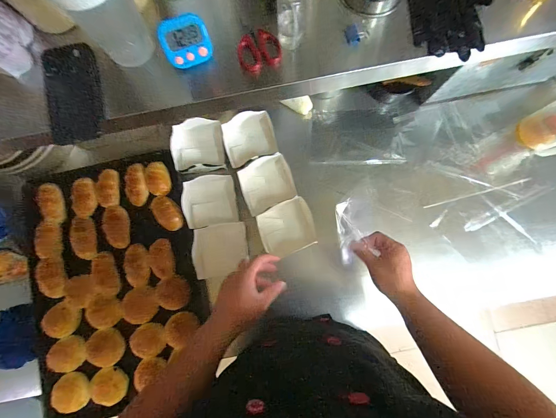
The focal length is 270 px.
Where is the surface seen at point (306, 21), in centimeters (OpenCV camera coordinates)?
(5.5, -35.8, 51.8)

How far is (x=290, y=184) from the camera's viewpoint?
0.694 m

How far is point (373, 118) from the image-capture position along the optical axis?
74.3 cm

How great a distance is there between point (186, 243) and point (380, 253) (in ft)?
1.471

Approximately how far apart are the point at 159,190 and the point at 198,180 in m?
0.098

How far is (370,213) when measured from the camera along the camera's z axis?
651 millimetres

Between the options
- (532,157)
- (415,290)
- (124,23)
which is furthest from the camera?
(532,157)

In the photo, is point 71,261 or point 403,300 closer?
point 403,300

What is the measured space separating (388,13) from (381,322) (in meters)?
0.682

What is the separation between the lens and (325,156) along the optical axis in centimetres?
73.6

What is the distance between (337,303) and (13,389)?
2.893 feet

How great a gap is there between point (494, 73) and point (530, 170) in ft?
0.952

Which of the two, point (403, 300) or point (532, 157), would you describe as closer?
point (403, 300)

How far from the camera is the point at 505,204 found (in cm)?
70.0

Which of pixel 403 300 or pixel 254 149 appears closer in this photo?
pixel 403 300

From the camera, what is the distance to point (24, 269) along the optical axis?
69.5 cm

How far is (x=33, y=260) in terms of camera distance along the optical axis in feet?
2.198

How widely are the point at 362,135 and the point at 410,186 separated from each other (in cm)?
18.6

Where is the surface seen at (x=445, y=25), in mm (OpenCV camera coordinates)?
(262, -288, 425)

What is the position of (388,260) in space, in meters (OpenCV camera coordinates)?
(0.198, 0.092, 0.484)

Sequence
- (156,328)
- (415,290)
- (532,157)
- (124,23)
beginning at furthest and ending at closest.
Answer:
(532,157)
(156,328)
(415,290)
(124,23)

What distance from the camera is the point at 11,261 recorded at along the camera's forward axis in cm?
66.7

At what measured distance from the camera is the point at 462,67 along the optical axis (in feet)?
1.974
